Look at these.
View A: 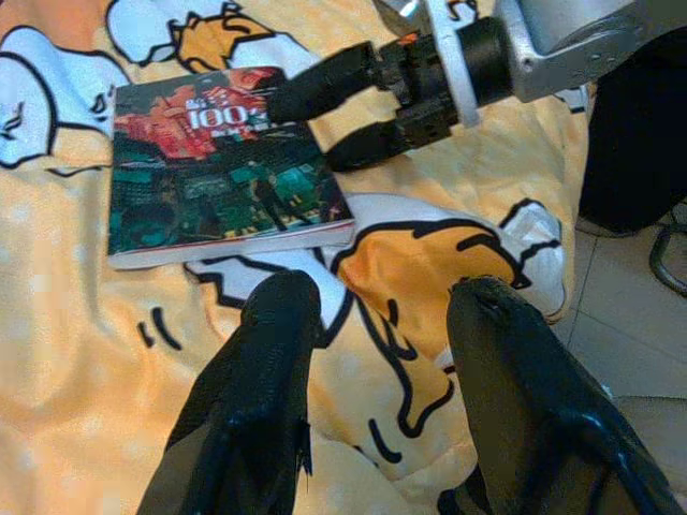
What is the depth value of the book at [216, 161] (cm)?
29.3 cm

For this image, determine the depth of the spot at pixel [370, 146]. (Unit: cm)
29.4 cm

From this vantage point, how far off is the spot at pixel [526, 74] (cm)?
21.4 cm

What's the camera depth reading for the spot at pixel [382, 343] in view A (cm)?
24.4 cm

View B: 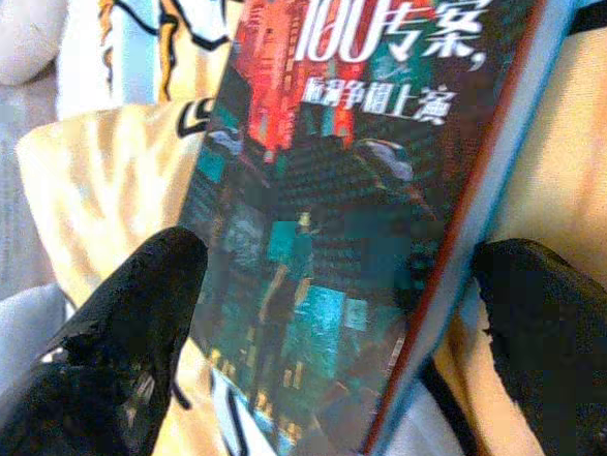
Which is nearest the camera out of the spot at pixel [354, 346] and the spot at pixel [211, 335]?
the spot at pixel [354, 346]

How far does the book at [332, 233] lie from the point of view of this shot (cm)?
11.7 cm

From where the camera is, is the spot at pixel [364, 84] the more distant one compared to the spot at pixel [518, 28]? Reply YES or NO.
YES

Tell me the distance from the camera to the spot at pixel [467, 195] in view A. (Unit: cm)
33.3 cm

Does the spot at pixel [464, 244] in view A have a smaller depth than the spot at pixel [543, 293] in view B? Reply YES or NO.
NO

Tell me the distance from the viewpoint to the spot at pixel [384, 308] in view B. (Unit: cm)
10.1 cm

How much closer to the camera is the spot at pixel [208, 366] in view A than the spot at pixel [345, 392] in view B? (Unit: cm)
3.0 cm

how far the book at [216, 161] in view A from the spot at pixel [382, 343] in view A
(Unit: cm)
16.3 cm

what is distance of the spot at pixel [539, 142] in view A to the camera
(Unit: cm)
38.2 cm

